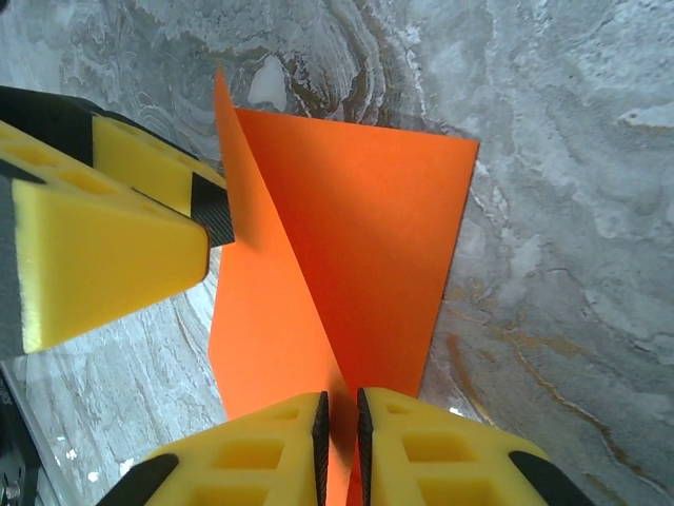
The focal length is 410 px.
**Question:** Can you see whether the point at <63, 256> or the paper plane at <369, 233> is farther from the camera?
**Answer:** paper plane at <369, 233>

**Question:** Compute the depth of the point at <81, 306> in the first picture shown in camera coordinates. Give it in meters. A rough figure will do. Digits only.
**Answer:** 0.09

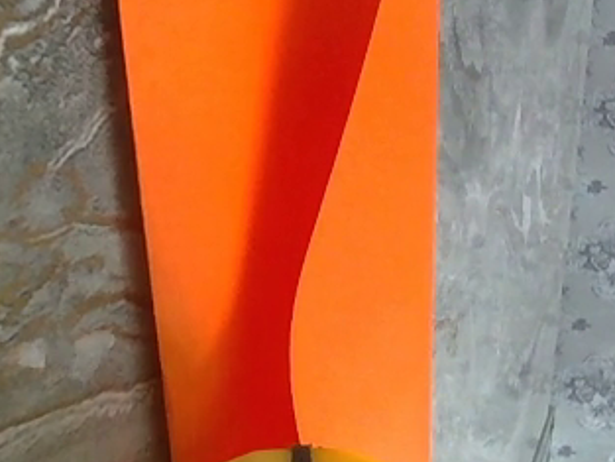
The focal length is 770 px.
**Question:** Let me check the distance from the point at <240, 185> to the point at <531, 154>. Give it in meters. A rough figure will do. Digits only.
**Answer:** 0.29

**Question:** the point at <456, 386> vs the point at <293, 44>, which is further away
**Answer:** point at <456, 386>

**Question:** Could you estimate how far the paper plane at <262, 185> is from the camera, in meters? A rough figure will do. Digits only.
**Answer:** 0.09

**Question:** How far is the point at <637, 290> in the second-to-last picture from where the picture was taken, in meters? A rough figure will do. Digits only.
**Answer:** 0.08

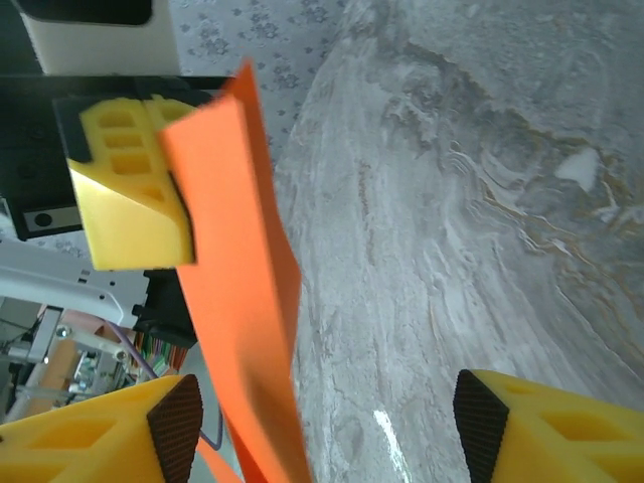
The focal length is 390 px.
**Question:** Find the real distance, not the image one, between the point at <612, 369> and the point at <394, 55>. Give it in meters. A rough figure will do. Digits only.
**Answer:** 0.34

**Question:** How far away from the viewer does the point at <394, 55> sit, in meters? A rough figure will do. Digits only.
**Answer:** 0.39

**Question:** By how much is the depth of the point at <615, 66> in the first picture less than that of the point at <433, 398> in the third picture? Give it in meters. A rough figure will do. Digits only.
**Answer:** 0.14

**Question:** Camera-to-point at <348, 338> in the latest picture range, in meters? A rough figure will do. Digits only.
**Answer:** 0.32

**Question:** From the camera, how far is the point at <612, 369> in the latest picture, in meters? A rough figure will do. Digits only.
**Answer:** 0.14

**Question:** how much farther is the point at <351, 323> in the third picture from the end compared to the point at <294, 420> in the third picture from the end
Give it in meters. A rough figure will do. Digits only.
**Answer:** 0.04

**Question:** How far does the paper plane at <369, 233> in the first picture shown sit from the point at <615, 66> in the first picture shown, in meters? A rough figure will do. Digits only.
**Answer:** 0.07

